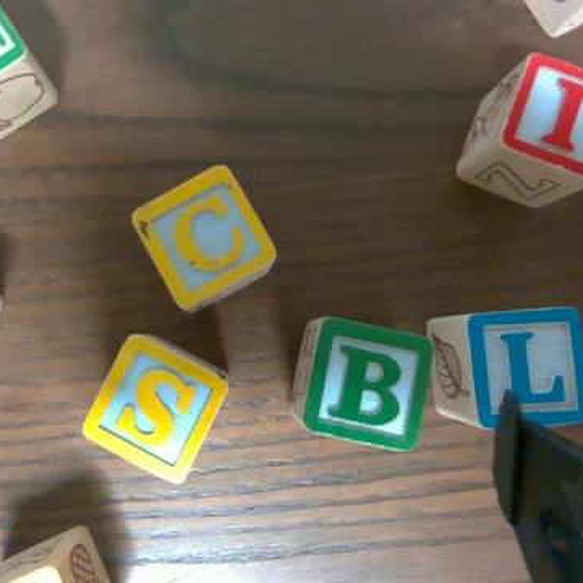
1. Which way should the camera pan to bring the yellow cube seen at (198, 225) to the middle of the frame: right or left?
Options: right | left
left
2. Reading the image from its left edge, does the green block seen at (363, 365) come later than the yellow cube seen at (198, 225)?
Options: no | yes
yes
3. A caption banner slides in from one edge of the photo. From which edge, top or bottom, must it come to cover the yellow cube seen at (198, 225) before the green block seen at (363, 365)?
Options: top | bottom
top
